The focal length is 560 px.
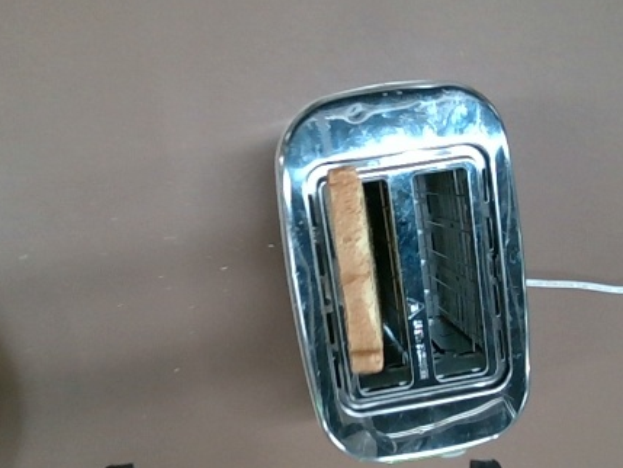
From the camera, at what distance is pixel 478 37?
1.704ft

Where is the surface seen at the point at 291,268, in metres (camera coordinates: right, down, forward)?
(-0.013, 0.022, 0.358)

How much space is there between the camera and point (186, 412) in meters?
0.543

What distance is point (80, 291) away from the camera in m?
0.527

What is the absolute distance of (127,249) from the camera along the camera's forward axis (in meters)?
0.525

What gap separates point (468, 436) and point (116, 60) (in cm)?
42.4

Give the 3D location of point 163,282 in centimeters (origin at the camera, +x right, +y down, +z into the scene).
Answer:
(-13.7, 4.6, 53.0)

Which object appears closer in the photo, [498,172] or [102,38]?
[498,172]

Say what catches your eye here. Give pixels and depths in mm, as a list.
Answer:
- toaster [310,221]: 354 mm
- bread [356,268]: 344 mm

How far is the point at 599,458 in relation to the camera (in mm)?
569

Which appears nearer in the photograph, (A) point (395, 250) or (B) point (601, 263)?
(A) point (395, 250)

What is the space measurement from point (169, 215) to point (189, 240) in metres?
0.029

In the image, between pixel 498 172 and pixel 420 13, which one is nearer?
pixel 498 172

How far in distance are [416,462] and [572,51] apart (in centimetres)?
43.2

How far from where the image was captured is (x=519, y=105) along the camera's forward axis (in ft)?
1.729

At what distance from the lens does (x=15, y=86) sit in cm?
50.6

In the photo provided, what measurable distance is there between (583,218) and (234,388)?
14.98 inches

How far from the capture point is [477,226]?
0.363 metres
